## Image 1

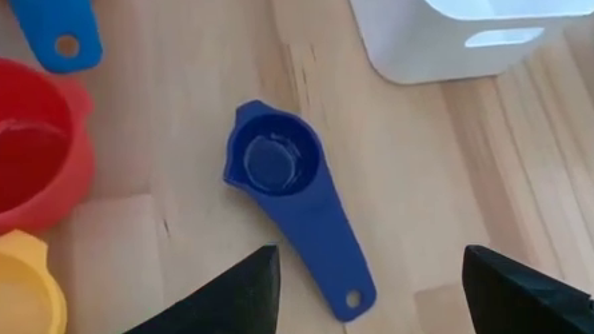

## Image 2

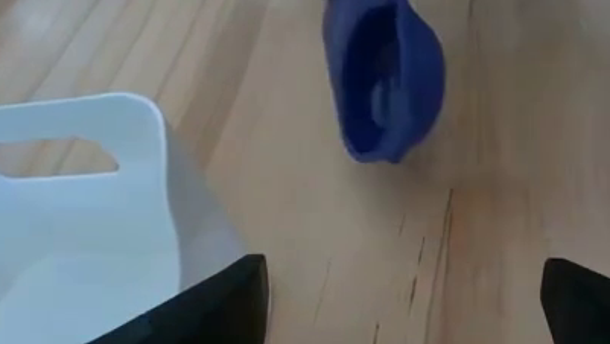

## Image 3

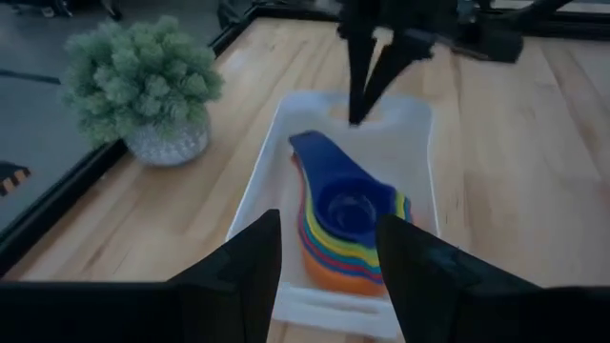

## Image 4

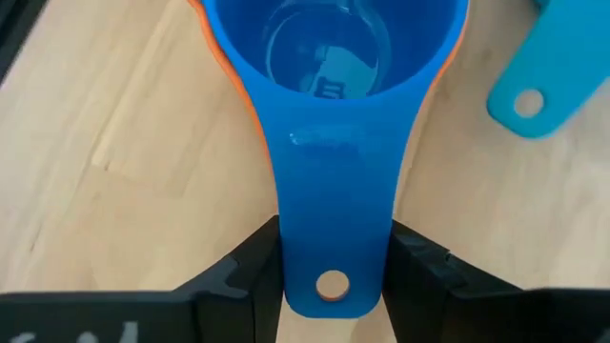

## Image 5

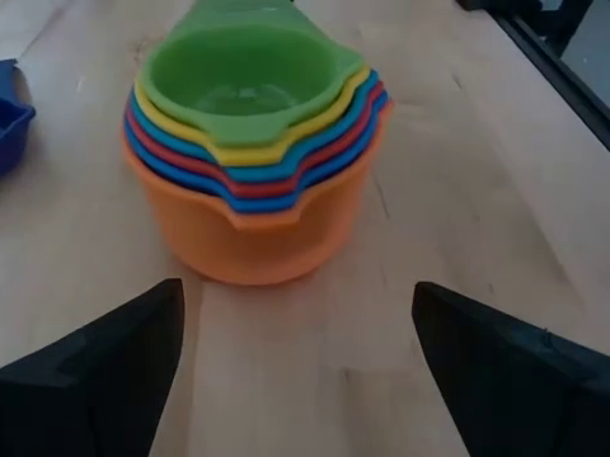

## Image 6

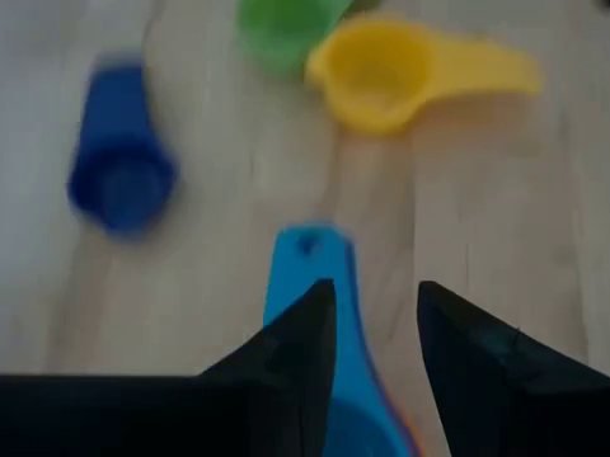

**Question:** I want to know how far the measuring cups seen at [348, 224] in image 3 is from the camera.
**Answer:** Approximately 0.194 m

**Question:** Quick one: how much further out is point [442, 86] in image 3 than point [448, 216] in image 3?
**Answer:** Approximately 0.153 m

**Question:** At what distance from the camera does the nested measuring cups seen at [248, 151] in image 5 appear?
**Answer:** Approximately 0.101 m

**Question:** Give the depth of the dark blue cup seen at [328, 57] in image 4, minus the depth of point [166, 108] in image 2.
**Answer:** -0.139 m

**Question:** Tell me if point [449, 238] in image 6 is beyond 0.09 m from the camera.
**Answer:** Yes

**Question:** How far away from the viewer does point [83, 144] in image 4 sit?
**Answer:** Approximately 0.150 m

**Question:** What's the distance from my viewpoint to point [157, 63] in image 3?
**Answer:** Approximately 0.261 m

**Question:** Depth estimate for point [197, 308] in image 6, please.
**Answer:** Approximately 0.219 m

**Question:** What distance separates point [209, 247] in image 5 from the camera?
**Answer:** Approximately 0.128 m

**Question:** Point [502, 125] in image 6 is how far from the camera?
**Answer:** Approximately 0.244 m

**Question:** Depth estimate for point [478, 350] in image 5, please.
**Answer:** Approximately 0.084 m

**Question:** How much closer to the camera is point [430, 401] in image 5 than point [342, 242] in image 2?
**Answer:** 0.050 m

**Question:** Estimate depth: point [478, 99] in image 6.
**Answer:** Approximately 0.251 m

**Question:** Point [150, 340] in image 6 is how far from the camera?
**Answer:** Approximately 0.216 m

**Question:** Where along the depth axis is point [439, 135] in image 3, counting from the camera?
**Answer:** Approximately 0.366 m

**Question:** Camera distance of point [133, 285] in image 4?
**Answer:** Approximately 0.140 m

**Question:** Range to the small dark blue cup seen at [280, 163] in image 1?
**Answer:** Approximately 0.262 m

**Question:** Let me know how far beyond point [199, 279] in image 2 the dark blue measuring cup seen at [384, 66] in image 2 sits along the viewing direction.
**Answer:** Approximately 0.032 m

